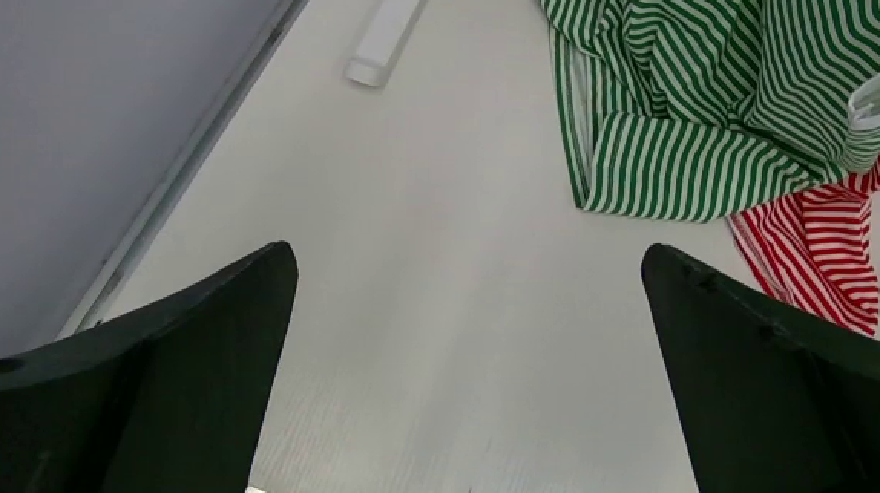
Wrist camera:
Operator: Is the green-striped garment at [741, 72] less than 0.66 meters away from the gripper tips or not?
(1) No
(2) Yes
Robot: (2)
